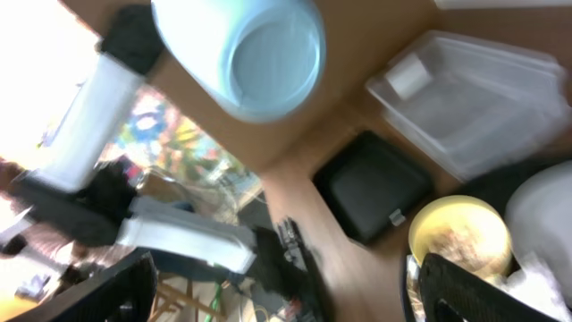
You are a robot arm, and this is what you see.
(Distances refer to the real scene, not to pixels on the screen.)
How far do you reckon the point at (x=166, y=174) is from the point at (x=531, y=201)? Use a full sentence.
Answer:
The point at (x=166, y=174) and the point at (x=531, y=201) are 105.8 in apart.
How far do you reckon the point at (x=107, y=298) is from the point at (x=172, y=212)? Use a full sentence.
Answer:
The point at (x=107, y=298) and the point at (x=172, y=212) are 15.8 in apart.
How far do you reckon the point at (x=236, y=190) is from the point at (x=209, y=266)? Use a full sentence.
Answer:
The point at (x=236, y=190) and the point at (x=209, y=266) are 34.4 in apart.
